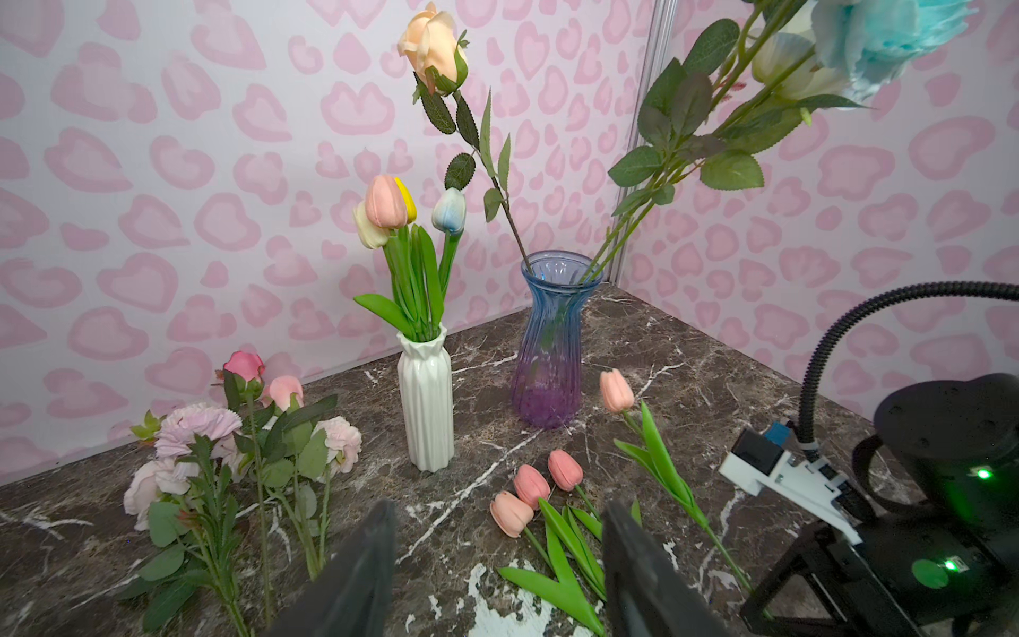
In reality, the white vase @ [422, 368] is 5.5cm wide.
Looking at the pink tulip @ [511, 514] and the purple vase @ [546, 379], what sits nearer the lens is the pink tulip.
